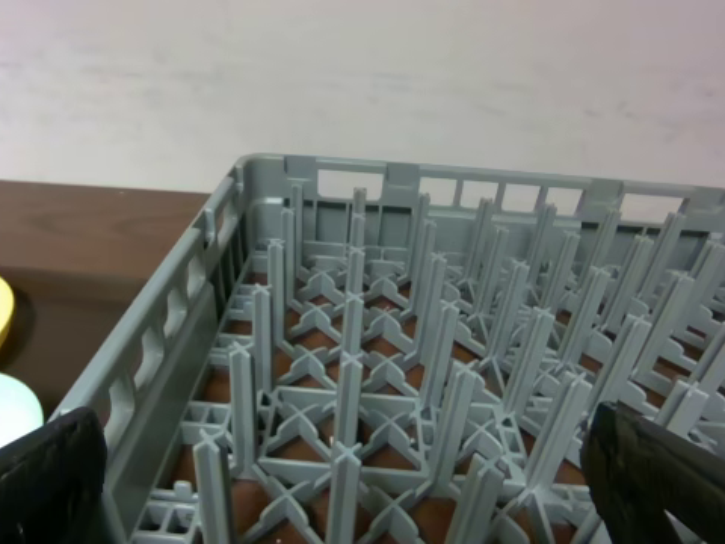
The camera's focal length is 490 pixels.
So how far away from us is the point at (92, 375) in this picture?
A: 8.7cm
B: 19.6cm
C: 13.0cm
B

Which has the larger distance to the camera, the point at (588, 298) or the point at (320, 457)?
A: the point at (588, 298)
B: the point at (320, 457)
A

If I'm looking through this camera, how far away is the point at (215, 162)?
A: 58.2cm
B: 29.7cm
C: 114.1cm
A

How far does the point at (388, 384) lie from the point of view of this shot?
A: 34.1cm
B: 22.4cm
A

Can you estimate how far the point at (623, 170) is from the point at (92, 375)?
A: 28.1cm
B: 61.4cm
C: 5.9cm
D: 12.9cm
B

